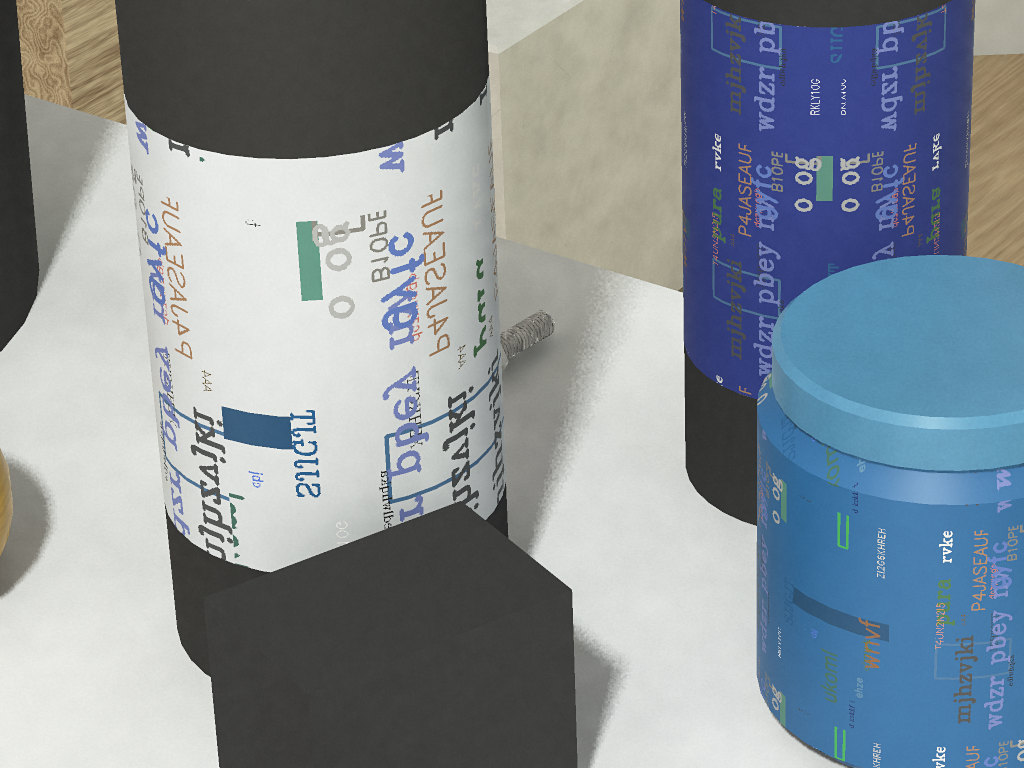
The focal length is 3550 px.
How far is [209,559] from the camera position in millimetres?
888

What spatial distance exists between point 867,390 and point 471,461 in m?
0.113

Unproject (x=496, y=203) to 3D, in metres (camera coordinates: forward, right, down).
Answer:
(2.736, -0.012, -0.139)

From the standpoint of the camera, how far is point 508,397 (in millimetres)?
1026

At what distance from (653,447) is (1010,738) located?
18.3 cm

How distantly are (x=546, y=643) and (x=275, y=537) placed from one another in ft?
0.270

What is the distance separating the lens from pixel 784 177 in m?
0.905

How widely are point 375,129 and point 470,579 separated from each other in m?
0.107

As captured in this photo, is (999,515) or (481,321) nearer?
(999,515)

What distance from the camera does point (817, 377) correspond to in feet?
2.706

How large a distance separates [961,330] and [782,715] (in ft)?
0.350

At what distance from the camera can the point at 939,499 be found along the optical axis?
813 millimetres

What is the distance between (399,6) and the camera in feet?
2.647

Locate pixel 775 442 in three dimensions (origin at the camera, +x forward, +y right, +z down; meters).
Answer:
(0.838, 0.062, 0.014)

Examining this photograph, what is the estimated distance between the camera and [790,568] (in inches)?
33.34

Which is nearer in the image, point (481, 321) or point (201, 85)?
point (201, 85)

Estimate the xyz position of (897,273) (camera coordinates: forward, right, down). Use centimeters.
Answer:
(86.7, 9.4, -2.7)

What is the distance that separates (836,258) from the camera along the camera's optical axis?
2.999ft

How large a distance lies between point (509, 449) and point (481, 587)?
17.6 cm

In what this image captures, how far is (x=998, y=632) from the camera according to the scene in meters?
0.832
